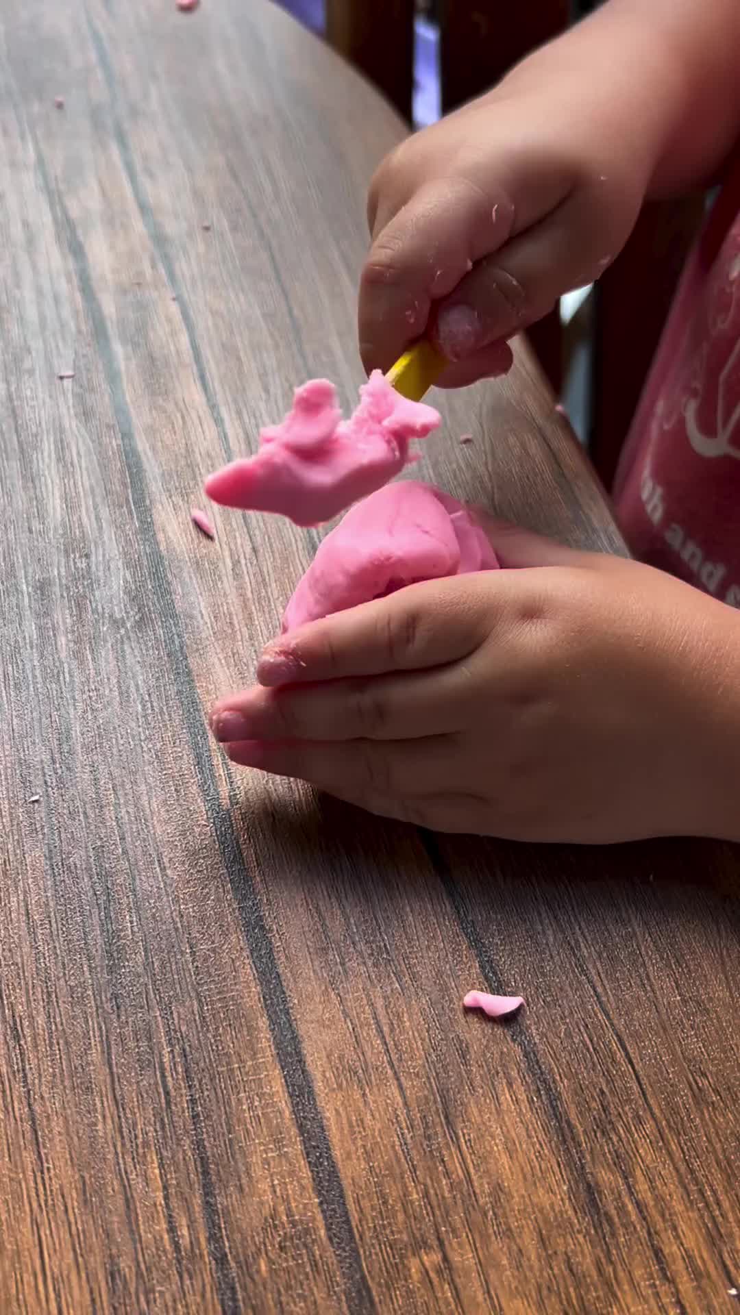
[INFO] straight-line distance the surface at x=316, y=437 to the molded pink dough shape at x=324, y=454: 0.007 m.
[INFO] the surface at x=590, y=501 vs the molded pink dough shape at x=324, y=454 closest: The molded pink dough shape at x=324, y=454.
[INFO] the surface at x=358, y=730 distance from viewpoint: 0.346 m.
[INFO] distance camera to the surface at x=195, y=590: 0.388 m.
